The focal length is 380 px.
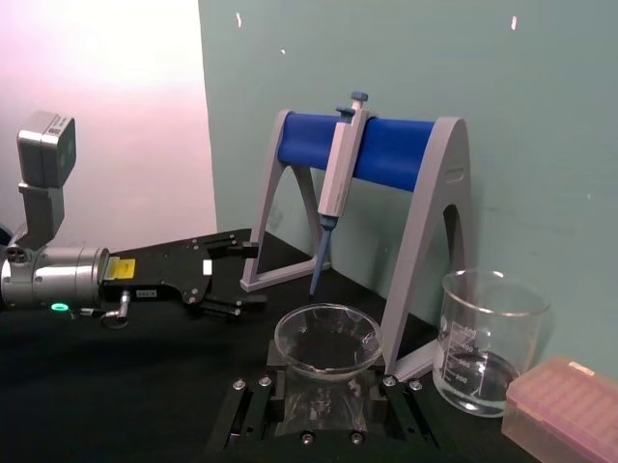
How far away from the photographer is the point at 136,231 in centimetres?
102.1

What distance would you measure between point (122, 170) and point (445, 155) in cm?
86.1

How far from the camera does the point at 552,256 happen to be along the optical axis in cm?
37.0

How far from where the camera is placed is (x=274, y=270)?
64.1cm

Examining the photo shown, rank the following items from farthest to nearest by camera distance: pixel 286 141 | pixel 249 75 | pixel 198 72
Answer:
pixel 198 72, pixel 249 75, pixel 286 141

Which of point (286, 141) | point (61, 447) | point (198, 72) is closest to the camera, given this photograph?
point (61, 447)

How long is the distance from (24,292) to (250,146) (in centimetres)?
60.1

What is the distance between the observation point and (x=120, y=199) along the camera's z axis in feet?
3.201

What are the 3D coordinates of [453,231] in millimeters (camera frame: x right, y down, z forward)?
(152, -1, 392)

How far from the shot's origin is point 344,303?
56.9 centimetres

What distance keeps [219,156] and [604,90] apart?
85.5 centimetres

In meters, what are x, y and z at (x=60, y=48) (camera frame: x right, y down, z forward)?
(-0.538, -0.401, 0.823)

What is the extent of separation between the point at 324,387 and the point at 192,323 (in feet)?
1.295

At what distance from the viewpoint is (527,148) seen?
37.0 cm

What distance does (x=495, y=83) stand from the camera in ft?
1.256

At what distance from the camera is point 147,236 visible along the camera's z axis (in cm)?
104.0

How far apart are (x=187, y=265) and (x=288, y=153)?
238 millimetres

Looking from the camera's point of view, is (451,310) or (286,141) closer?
(451,310)

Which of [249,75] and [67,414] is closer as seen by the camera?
[67,414]

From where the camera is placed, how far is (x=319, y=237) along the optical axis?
2.161 ft

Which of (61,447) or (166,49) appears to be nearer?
(61,447)

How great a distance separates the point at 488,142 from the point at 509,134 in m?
0.024

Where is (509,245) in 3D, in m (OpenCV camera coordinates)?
(0.217, 0.015, 0.405)
